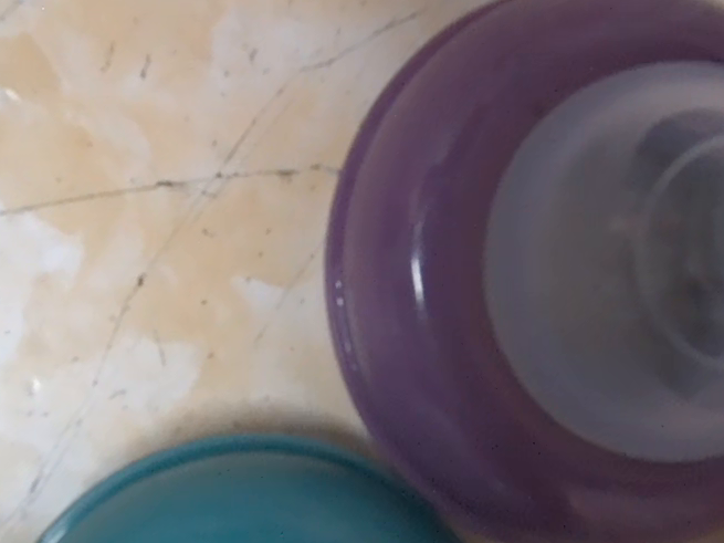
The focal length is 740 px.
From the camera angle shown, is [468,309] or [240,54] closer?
[468,309]

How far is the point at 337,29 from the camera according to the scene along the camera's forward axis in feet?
0.340

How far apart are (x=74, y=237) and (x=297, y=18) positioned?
1.59 inches

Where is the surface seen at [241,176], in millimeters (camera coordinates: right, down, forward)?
(-17, -12, 99)

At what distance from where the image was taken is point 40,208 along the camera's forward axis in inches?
3.65

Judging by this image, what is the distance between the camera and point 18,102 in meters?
0.093

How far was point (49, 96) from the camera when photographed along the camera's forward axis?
0.308 feet

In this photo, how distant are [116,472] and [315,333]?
0.102 feet

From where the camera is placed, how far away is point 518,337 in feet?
0.260

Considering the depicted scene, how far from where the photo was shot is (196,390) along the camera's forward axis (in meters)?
0.096

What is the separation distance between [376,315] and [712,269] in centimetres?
3.3

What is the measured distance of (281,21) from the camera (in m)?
0.102

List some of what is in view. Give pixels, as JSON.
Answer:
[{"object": "purple collar", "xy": [591, 265]}]

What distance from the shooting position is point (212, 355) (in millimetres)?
97

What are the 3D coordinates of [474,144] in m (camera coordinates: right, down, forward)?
(0.011, -0.012, 0.085)
